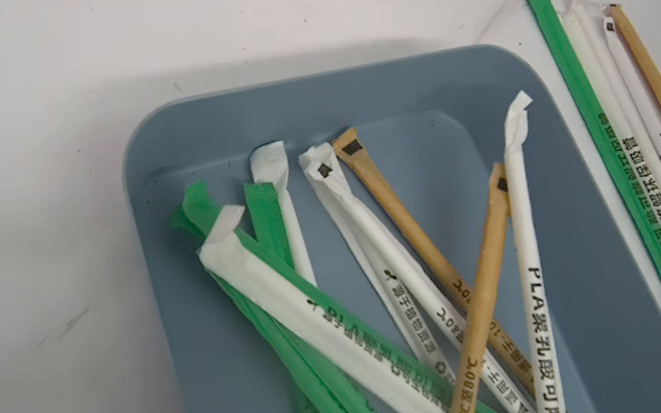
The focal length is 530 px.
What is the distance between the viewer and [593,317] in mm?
246

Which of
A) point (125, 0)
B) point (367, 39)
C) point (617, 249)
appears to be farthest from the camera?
point (367, 39)

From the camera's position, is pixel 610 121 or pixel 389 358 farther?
pixel 610 121

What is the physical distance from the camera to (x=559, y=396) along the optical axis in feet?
0.684

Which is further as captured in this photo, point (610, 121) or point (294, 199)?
point (610, 121)

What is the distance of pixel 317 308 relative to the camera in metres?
0.182

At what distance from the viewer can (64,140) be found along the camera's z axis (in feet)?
0.596

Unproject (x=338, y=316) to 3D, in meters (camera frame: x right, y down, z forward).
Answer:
(0.001, 0.036, 0.191)

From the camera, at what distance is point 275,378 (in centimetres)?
19.0

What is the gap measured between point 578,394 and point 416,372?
0.087m

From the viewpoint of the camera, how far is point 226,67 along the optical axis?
0.730 ft

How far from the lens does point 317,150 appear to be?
0.727ft

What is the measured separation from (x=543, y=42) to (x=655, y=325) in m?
0.159

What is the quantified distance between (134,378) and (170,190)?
6.5cm

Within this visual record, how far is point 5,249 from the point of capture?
0.530 feet

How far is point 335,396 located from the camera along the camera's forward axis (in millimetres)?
181

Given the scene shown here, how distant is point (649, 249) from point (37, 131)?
0.966 ft

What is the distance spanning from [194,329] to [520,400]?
123 mm

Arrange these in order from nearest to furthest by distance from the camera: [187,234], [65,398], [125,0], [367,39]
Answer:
[65,398] → [187,234] → [125,0] → [367,39]

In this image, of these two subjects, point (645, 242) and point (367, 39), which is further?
point (645, 242)

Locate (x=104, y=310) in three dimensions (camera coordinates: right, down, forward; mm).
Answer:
(-79, 33, 171)

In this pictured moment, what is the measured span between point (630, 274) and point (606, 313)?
1.9cm

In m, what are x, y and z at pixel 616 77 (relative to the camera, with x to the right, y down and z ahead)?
(0.156, -0.069, 0.331)
